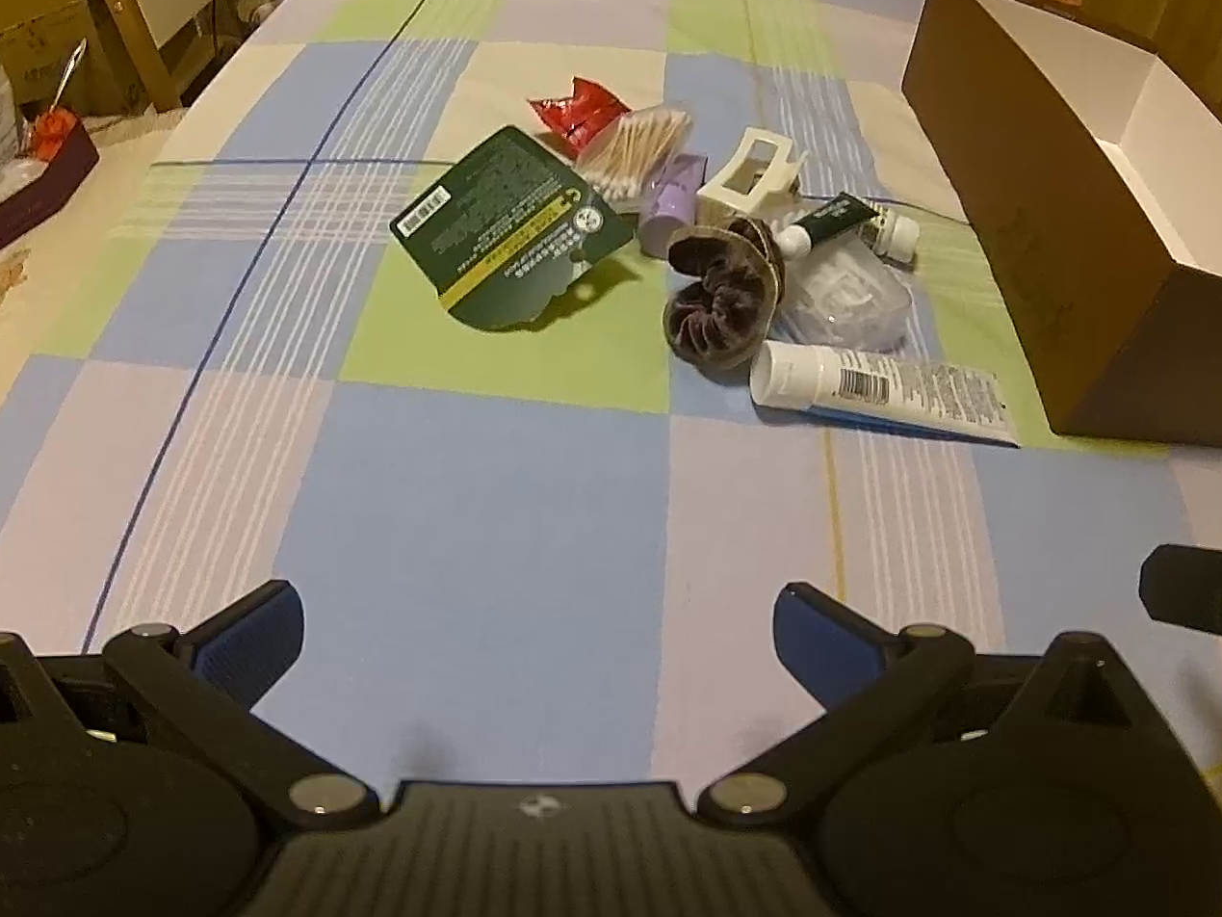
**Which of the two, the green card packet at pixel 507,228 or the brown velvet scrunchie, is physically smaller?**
brown velvet scrunchie

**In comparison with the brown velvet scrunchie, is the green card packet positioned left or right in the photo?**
left

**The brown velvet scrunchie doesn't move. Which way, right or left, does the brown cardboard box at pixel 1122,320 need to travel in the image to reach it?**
left

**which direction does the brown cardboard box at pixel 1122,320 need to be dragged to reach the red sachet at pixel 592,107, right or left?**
left

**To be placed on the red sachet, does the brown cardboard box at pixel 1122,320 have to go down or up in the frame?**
up

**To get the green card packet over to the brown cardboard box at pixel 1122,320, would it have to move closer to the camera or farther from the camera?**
closer

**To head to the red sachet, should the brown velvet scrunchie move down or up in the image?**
up

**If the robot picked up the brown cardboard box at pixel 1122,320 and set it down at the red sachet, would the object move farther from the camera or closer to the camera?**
farther

